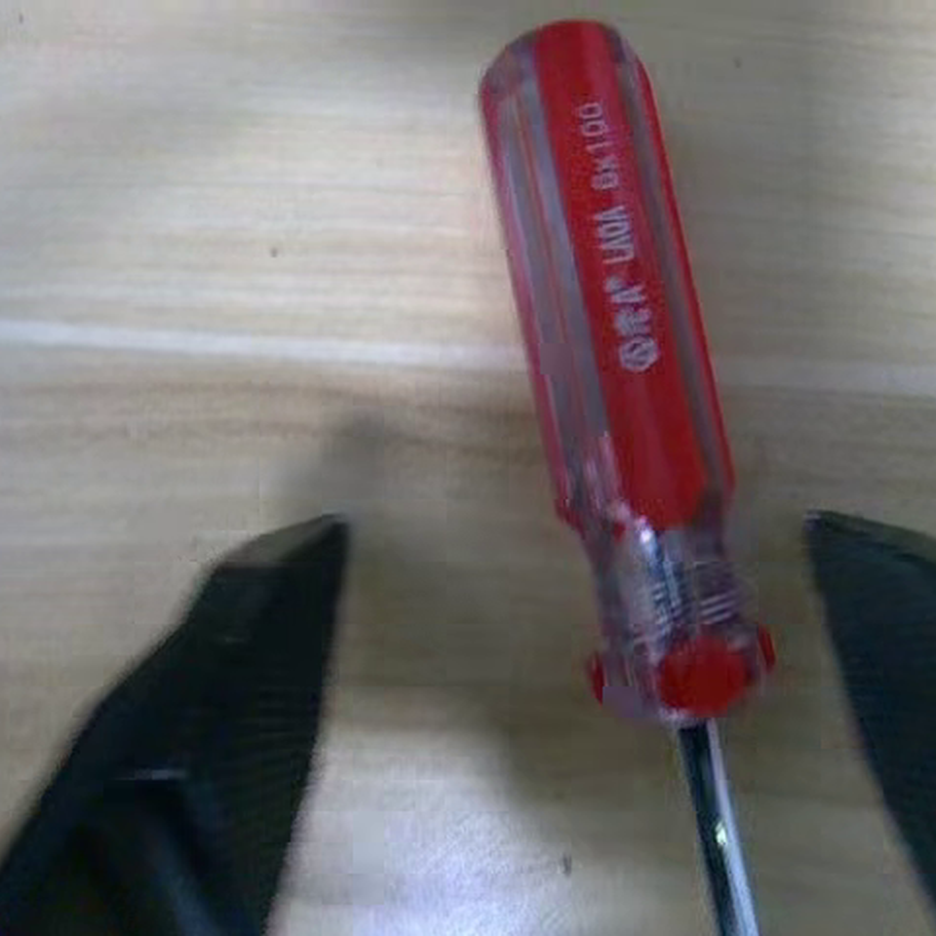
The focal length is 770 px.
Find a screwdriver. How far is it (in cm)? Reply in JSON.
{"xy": [636, 449], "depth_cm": 9.2}
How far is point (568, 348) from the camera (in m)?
0.097
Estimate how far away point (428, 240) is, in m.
0.113
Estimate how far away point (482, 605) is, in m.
0.106
